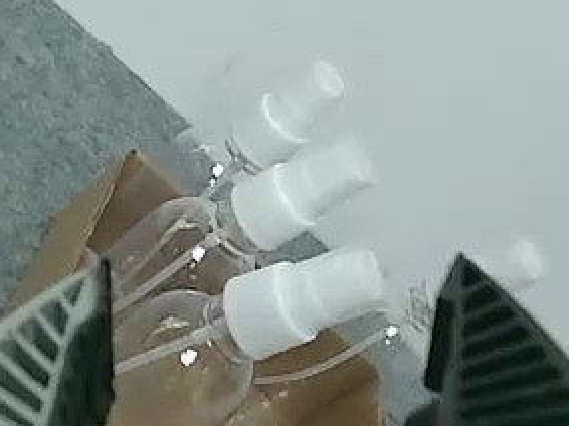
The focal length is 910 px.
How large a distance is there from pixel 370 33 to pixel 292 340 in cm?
27.0

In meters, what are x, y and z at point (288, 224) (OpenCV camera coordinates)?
(0.001, 0.003, 0.278)

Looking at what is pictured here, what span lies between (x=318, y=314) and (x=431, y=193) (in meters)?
0.299

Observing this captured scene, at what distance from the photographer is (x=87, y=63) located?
40.0 centimetres

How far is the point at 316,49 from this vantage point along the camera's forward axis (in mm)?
489

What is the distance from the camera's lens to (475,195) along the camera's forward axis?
0.526m

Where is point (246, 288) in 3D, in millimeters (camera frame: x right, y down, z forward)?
(-11, 21, 255)

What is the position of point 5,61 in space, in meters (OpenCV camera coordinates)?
(-0.113, -0.061, 0.359)

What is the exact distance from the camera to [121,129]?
15.56 inches

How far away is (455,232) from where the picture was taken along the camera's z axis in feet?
1.777

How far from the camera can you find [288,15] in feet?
1.576

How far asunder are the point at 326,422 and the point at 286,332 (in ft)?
0.483

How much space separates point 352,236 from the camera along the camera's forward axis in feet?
1.815

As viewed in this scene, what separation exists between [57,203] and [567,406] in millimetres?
269

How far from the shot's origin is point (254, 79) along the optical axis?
0.503m

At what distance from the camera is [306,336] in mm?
246
